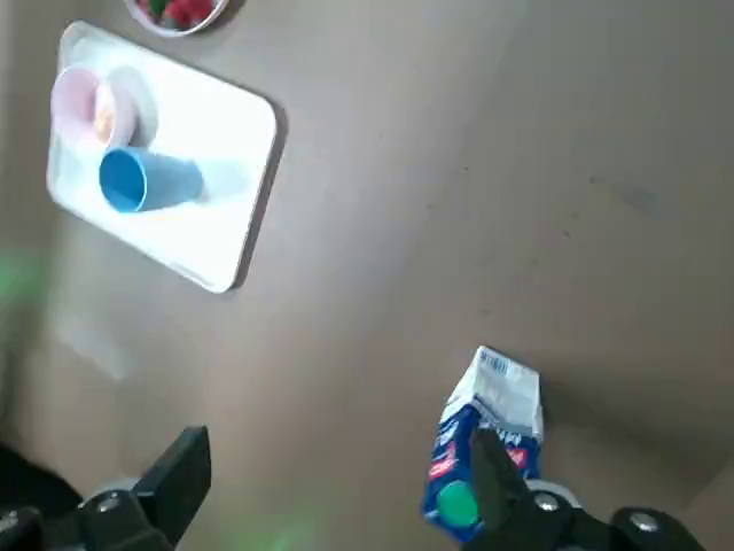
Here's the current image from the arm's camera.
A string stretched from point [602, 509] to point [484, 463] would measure 19.3 inches.
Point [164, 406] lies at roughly 28.3 inches from the camera.
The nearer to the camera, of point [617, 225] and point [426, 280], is point [617, 225].
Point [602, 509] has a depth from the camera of 19.5 inches.
